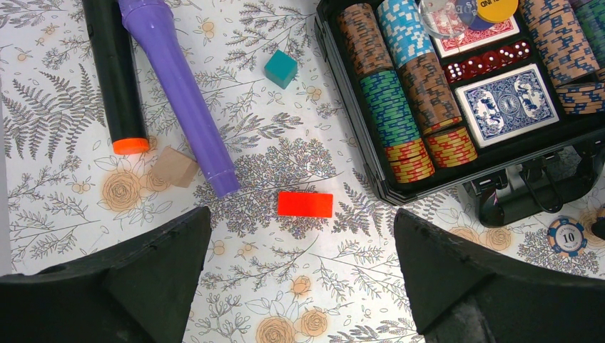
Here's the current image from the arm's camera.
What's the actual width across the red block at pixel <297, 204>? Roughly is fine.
23 millimetres

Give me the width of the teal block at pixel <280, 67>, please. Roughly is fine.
30 millimetres

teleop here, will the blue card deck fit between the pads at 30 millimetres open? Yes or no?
no

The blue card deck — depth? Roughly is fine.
311 millimetres

